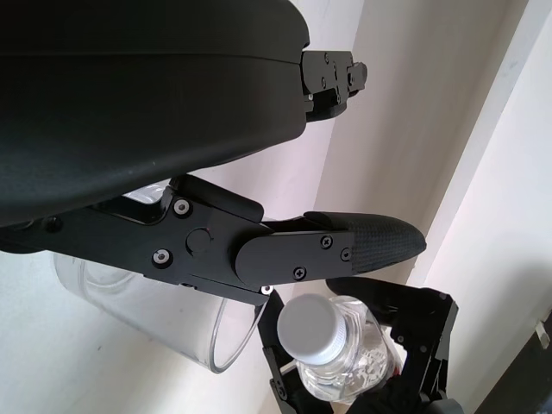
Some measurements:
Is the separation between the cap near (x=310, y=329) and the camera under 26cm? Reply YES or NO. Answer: YES
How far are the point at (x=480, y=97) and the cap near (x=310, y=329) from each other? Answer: ~35.0cm
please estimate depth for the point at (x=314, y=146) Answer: ~45.2cm
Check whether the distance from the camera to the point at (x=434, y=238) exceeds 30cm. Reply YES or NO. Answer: YES
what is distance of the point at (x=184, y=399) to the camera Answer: ~32.3cm
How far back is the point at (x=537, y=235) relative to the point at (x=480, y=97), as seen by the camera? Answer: ~7.7cm
